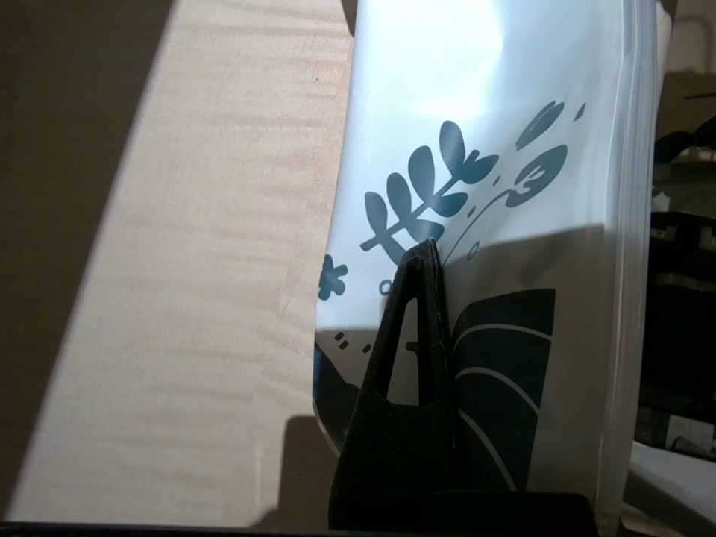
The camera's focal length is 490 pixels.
the depth at pixel (289, 396)? Answer in centimetres. Just the number.

17.7

From where this photo was taken, how far away is pixel (196, 165)? Answer in centimetres. Just the number.

19.7

please estimate depth for pixel (225, 116)
Answer in centimetres. Just the number.

19.9

What's the depth to pixel (124, 63)? Answer in centimetres. Just the number.

20.9

what is distance between pixel (225, 116) and pixel (289, 396)
Answer in centimetres. Just the number.

11.2

